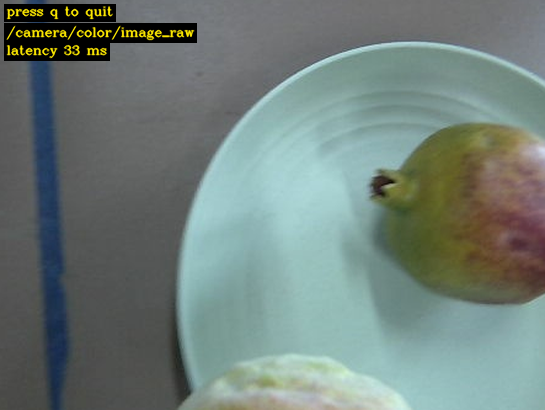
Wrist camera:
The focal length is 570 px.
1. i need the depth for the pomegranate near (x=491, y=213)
0.213 m
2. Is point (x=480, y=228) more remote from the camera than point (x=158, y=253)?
nope
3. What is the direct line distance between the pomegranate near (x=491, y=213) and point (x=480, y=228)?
0.007 m
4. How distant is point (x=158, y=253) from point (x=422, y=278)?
0.116 m
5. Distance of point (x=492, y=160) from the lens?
0.216 m
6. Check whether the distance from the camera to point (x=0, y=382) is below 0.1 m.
nope
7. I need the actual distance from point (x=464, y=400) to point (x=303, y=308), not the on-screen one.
0.085 m
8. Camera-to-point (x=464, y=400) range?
0.268 m
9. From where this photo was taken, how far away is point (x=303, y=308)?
0.263 m
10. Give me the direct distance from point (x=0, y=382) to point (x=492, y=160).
0.218 m
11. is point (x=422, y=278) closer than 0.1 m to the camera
nope
